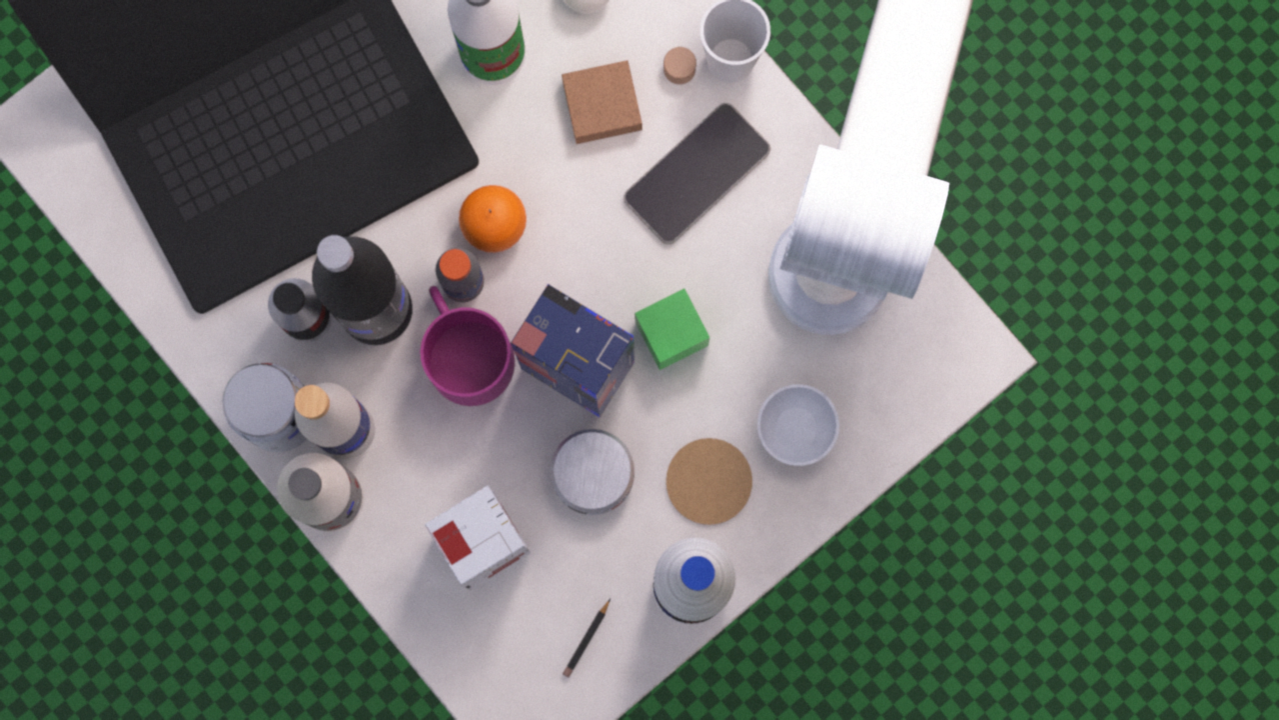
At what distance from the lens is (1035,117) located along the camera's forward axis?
120.73 inches

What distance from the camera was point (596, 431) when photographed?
2.14 meters

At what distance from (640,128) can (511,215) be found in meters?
0.17

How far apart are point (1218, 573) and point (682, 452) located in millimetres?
1130

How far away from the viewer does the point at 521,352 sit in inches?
80.00

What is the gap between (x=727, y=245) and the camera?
2.20 metres

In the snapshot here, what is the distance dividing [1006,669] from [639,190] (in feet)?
3.58

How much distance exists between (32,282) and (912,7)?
1.75m

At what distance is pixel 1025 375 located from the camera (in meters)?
3.01

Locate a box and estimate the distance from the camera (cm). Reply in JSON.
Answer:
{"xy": [602, 102], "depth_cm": 219.5}

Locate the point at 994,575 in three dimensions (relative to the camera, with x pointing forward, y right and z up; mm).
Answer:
(2970, 498, -302)

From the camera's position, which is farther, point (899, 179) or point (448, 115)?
point (448, 115)

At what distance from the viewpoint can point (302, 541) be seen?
297.9 centimetres

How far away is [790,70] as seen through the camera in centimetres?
307.8

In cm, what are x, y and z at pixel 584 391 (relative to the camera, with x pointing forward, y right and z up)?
(202.9, -5.3, -3.0)

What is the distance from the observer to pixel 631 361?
7.013 feet

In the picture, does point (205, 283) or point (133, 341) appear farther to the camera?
point (133, 341)

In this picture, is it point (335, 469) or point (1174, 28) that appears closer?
point (335, 469)
